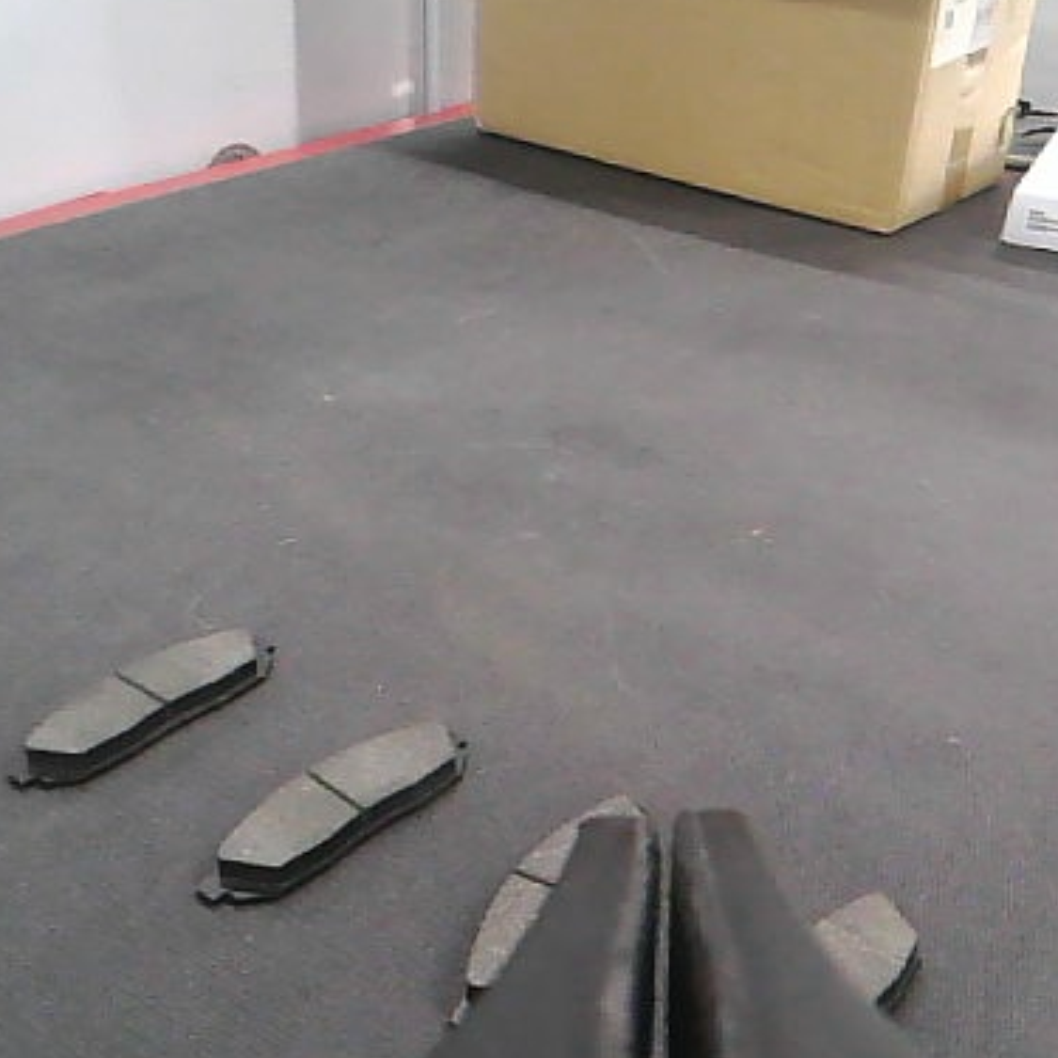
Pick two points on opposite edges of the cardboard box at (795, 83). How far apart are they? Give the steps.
Real size ~ 51.0 cm
Edge pixels: (478, 83), (1019, 83)
Size in the image = 1019 - 478 = 541 px
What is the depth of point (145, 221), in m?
1.079
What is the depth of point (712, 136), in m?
1.246
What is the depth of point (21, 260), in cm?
98.7
